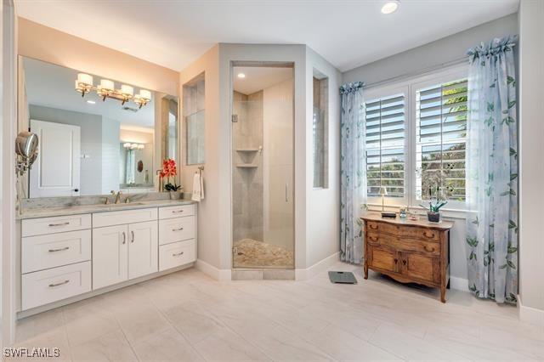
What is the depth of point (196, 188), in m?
3.227
